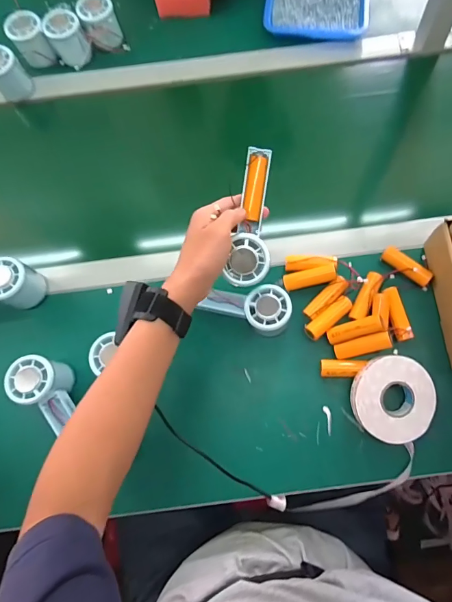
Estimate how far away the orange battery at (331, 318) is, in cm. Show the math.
Endpoints: (308, 335), (350, 299)
Physical span ≈ 7.2 cm
Span in pixels = √((350 - 308)² + (335 - 299)²) = 55 px
Focal length ≈ 380 px
Distance from the camera = focal length × physical span / span in pixels = 380 × 7.2 / 55 = 49.7 cm
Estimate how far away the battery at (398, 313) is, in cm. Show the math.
Endpoints: (388, 287), (405, 341)
Physical span ≈ 7.5 cm
Span in pixels = √((405 - 388)² + (341 - 287)²) = 57 px
Distance from the camera = focal length × physical span / span in pixels = 380 × 7.5 / 57 = 50.0 cm
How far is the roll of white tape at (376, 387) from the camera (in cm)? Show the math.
Endpoints: (393, 354), (393, 444)
Physical span ≈ 11.1 cm
Span in pixels = 444 - 354 = 90 px
Distance from the camera = focal length × physical span / span in pixels = 380 × 11.1 / 90 = 46.9 cm
